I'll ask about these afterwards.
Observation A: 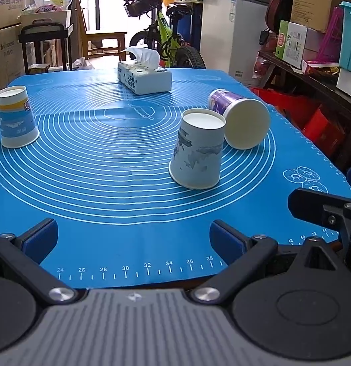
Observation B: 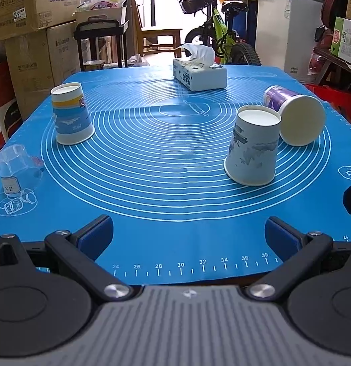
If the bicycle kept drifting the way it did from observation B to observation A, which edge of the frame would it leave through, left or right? left
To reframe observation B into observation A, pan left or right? right
